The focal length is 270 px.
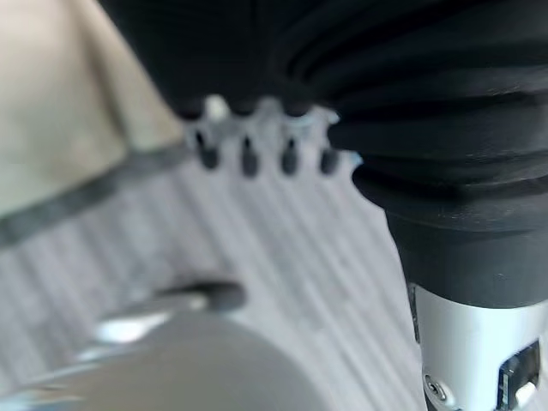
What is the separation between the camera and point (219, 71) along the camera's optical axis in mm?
125

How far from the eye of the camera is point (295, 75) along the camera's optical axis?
3.46 inches

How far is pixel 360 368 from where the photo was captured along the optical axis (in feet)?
1.909

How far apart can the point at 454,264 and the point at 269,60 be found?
90 mm

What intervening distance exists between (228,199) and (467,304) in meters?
0.543

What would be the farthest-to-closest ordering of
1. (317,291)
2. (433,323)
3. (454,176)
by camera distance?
(317,291)
(433,323)
(454,176)

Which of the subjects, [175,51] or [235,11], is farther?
[175,51]

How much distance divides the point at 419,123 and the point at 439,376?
11.0 cm

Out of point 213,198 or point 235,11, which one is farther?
point 213,198

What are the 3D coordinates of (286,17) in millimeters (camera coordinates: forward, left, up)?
(72, -3, 48)

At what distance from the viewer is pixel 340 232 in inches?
24.52

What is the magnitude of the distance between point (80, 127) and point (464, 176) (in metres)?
0.544

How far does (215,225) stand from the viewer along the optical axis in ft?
1.956

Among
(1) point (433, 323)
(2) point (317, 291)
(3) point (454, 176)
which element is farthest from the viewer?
(2) point (317, 291)

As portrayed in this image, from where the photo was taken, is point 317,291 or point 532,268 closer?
point 532,268

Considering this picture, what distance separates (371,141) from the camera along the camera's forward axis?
0.077 metres

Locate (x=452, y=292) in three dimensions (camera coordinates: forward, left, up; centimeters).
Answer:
(9.1, -6.2, -3.0)

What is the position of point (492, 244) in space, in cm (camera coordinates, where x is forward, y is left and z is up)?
(7.8, -6.5, -1.2)

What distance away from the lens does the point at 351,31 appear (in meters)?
0.066

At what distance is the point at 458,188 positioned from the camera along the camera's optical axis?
0.225ft

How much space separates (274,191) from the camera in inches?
24.25

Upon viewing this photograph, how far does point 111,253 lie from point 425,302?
0.616m

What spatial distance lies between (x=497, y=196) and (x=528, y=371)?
8.2 cm
